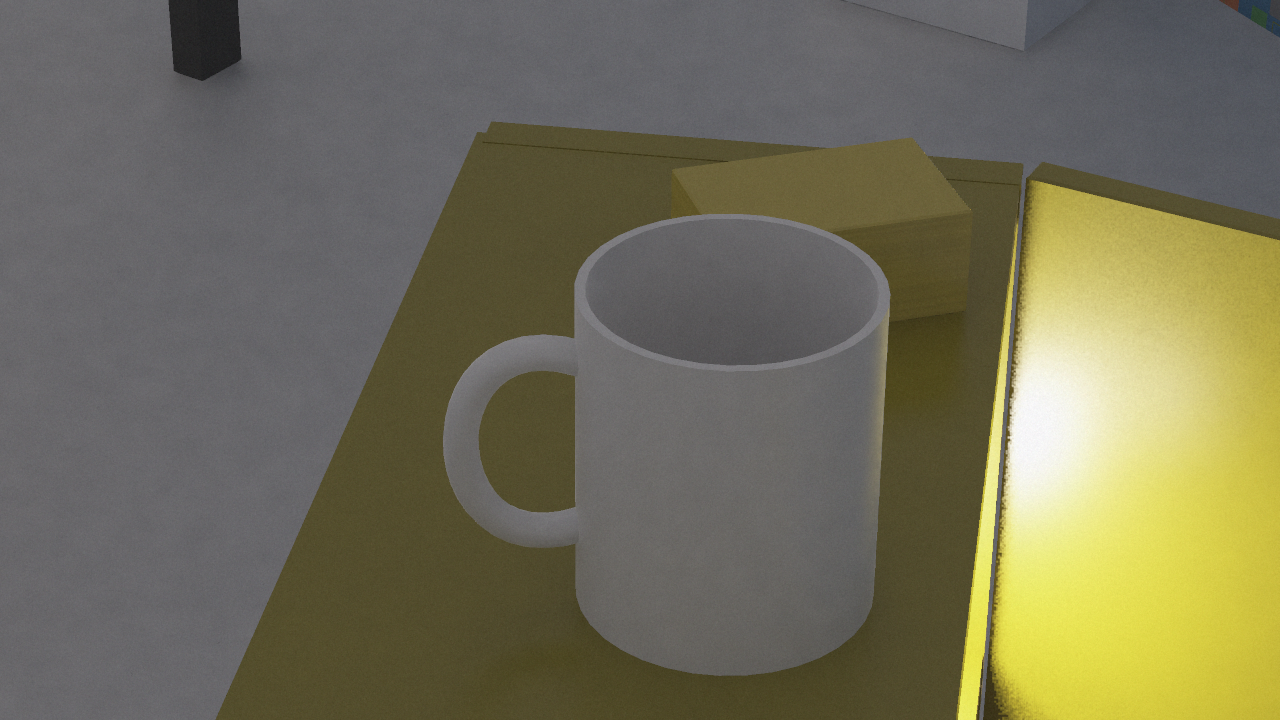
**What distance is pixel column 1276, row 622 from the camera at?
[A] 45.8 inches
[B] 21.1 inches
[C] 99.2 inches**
A

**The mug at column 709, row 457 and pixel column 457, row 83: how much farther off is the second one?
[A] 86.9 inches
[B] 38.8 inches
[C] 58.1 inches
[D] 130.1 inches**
D

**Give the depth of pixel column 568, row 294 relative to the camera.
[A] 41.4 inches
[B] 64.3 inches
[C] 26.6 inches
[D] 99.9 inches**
A

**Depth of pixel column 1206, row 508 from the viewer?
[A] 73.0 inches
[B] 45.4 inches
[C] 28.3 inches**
B

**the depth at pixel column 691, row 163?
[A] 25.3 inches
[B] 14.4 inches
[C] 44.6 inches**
C

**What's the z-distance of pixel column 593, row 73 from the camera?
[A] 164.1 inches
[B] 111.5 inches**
A

